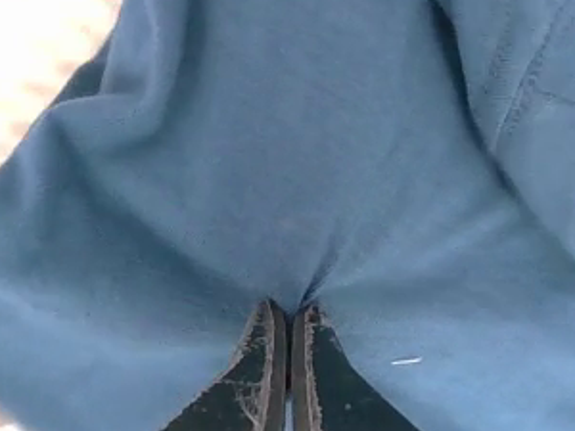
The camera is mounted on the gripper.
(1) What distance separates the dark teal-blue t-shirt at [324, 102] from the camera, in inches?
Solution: 6.8 inches
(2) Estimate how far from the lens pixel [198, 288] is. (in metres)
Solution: 0.182 metres
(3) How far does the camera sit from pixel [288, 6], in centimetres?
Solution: 17.0 centimetres
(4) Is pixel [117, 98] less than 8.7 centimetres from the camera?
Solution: no
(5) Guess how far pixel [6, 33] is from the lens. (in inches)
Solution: 8.3 inches
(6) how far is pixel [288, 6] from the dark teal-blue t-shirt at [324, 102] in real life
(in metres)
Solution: 0.023 metres
